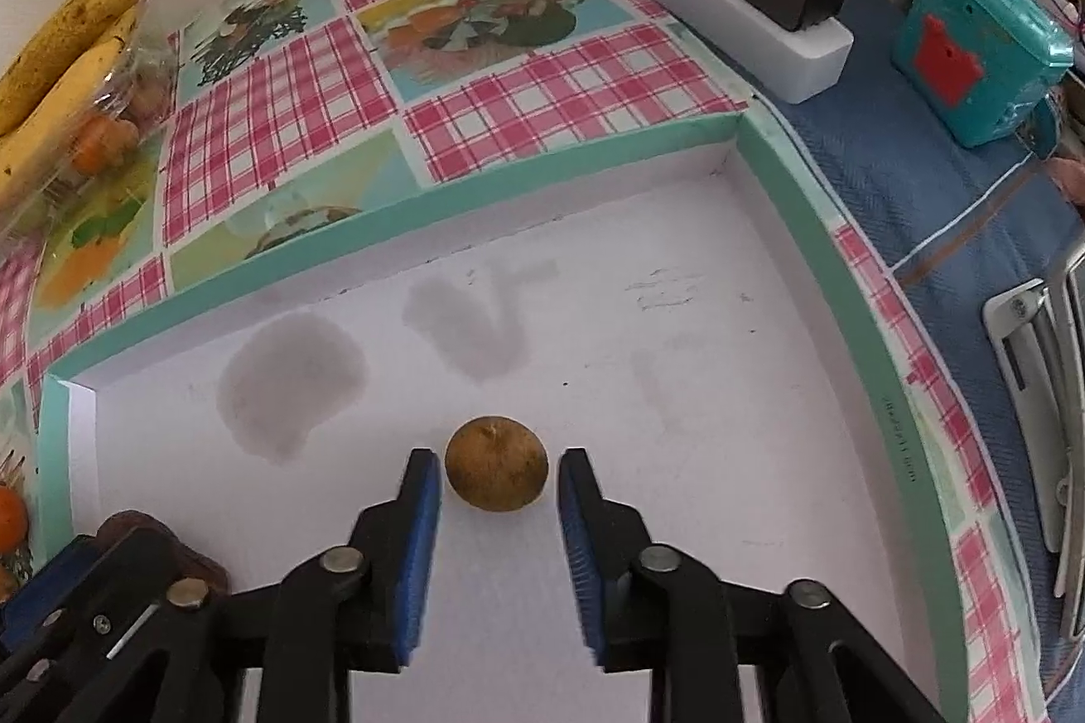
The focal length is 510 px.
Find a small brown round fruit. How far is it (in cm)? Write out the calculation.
Pixel: (494, 454)
Edge pixels: (496, 416), (496, 511)
Size in pixels = 511 - 416 = 95 px
Real size ≈ 2.4 cm
Distance from the camera = focal length · real size / size in pixels = 510 · 2.4 / 95 = 12.9 cm
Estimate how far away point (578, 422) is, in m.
0.14
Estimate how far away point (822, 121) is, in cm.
17.1
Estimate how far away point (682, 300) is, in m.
0.15
